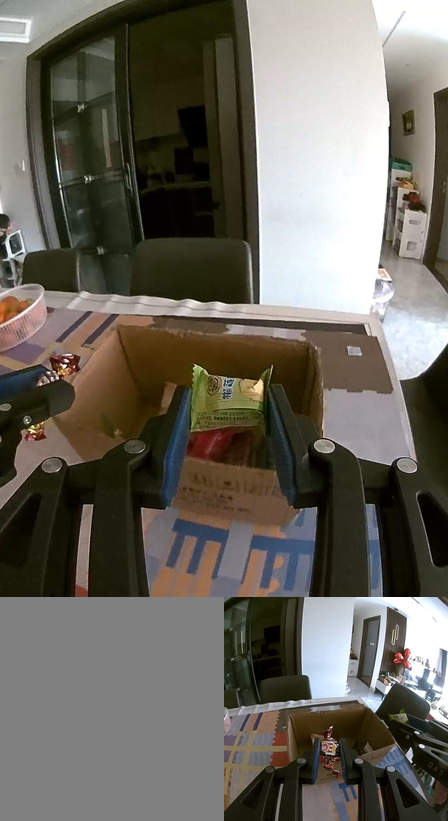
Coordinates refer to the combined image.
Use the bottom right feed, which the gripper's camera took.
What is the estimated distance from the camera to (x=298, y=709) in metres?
0.52

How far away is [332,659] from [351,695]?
48.48 inches

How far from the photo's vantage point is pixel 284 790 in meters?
0.04

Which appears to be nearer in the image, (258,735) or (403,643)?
(258,735)

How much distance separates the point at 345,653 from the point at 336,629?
33.7cm

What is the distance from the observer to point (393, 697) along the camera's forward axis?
2.363 ft

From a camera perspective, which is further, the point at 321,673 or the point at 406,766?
the point at 321,673

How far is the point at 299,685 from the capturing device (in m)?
0.67

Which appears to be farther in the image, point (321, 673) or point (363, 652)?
point (363, 652)

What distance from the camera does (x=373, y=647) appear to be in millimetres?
2752

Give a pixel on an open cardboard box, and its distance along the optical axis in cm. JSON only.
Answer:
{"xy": [381, 752], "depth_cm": 19.8}

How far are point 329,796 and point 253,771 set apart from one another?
0.834ft

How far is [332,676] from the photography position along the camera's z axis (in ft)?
4.40

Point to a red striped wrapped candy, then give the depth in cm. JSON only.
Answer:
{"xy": [330, 748], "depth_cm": 10.7}

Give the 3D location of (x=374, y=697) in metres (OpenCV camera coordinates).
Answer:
(0.927, -0.293, 2.427)

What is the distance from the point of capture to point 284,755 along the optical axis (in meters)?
0.30

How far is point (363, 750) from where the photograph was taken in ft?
0.94

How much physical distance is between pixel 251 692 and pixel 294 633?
108.0 centimetres

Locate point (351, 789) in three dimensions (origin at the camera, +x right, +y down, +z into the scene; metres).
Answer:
(0.046, 0.225, 0.235)
